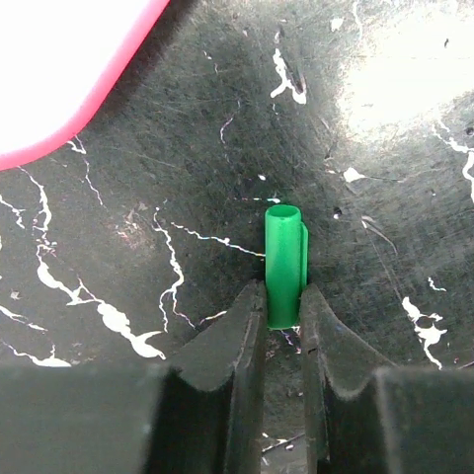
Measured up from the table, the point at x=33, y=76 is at 3.2 centimeters.
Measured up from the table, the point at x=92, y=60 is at 2.5 centimeters.
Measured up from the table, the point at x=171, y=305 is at 0.0 centimeters.
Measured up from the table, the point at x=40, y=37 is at 3.2 centimeters.
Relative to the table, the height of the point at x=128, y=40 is 2.3 centimeters.
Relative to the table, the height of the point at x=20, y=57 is 3.2 centimeters.
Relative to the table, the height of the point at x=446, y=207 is 0.0 centimeters.
